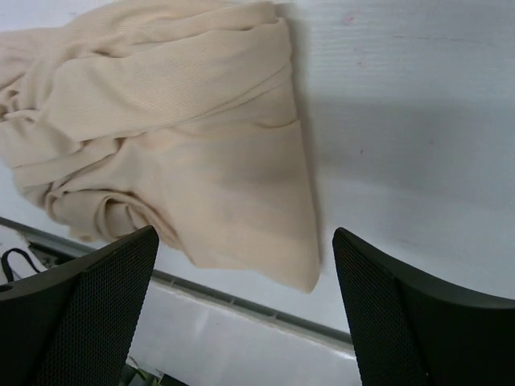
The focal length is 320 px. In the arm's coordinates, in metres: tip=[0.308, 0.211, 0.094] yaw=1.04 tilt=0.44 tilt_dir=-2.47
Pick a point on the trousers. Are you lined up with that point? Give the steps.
Trousers: pixel (177, 137)
Going straight down, the gripper lands at: (296, 151)
Offset right in the picture ~ -0.087 m
Offset up in the picture ~ -0.007 m, ignoring height (the point only appears above the landing spot because of the viewpoint)
Picture right, in the arm's axes = (cos(yaw), sin(yaw)) = (cos(1.04), sin(1.04)) = (0.506, 0.862)
Picture up, in the arm's axes = (-sin(yaw), cos(yaw)) = (-0.862, 0.506)
Move = offset right * picture right + offset up * picture up = -0.087 * (0.506, 0.862) + (-0.007) * (-0.862, 0.506) = (-0.038, -0.079) m
Target = tip + move = (0.308, 0.211) + (-0.038, -0.079) = (0.270, 0.132) m
Distance to move = sqrt((-0.038)**2 + (-0.079)**2) = 0.088 m
Lined up (within 0.02 m)? 0.088 >= 0.02, so no
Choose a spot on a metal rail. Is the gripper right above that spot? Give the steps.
Metal rail: pixel (241, 305)
Going straight down, the gripper lands at: (296, 151)
Offset right in the picture ~ -0.053 m
Offset up in the picture ~ -0.256 m
Picture right, in the arm's axes = (cos(yaw), sin(yaw)) = (cos(1.04), sin(1.04)) = (0.506, 0.862)
Picture up, in the arm's axes = (-sin(yaw), cos(yaw)) = (-0.862, 0.506)
Move = offset right * picture right + offset up * picture up = -0.053 * (0.506, 0.862) + (-0.256) * (-0.862, 0.506) = (0.194, -0.175) m
Target = tip + move = (0.308, 0.211) + (0.194, -0.175) = (0.502, 0.036) m
Distance to move = sqrt(0.194**2 + (-0.175)**2) = 0.261 m
Lined up (within 0.02 m)? 0.261 >= 0.02, so no
